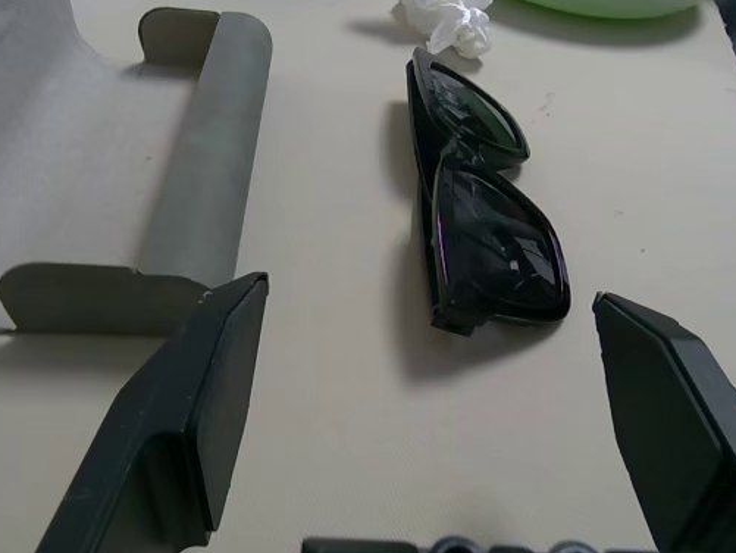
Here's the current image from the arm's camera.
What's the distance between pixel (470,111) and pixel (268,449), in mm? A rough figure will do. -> 155
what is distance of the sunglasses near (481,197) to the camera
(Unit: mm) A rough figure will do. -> 192
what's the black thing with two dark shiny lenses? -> it's a pair of sunglasses.
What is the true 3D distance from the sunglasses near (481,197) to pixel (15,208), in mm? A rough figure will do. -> 150
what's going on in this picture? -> two dark gripper fingers are reaching over a pale surface with black sunglasses, a grey item with raised edges, something white and crumpled, and part of a green object.
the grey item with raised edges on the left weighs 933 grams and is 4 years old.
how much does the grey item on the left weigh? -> it weighs 933 grams.
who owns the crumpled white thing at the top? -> can't tell from the photo
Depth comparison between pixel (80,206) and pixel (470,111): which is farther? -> pixel (470,111)
